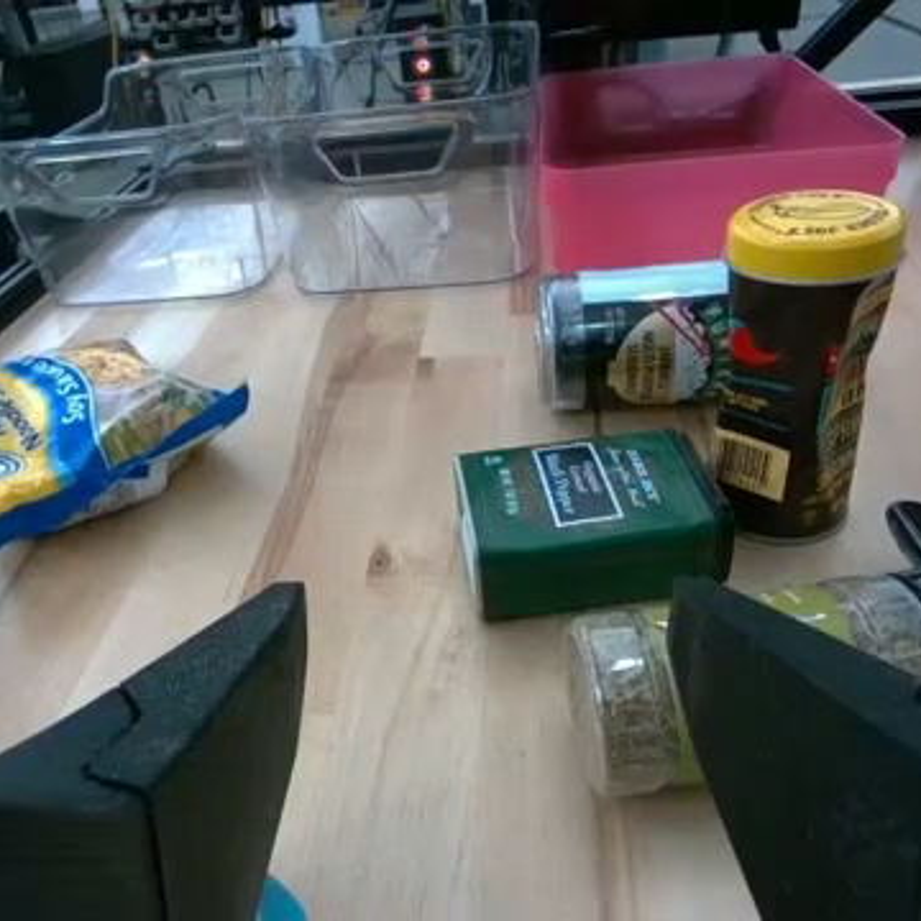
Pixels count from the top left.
If the photo is flipped horizontally, on which side of the yellow-lidded jar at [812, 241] would the packet at [52, 438] appear: left or right? right
Sweeping your eyes across from the left edge, would the yellow-lidded jar be seen before or after the midpoint? after
Reading the camera's view from left to right, is the gripper reached after the packet at [52, 438]? yes
